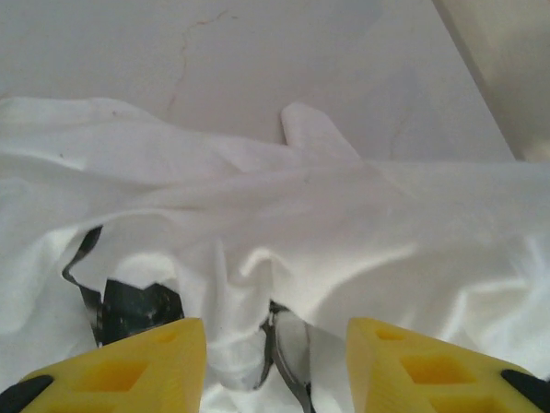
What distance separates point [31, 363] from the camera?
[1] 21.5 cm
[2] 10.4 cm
1
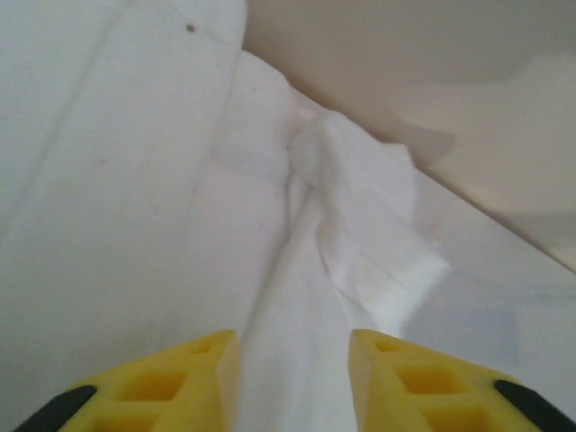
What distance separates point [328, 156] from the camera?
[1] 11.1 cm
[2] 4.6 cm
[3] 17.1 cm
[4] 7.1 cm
3
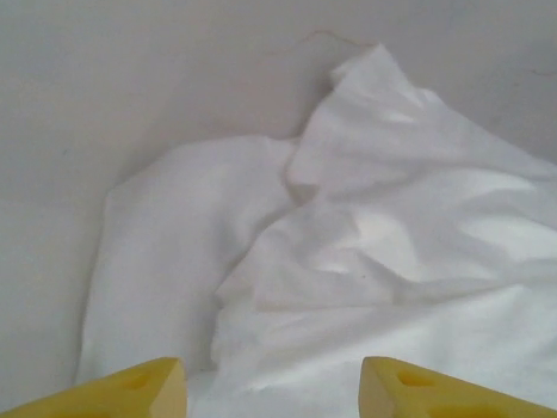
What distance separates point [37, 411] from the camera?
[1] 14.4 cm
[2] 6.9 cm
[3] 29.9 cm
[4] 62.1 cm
2
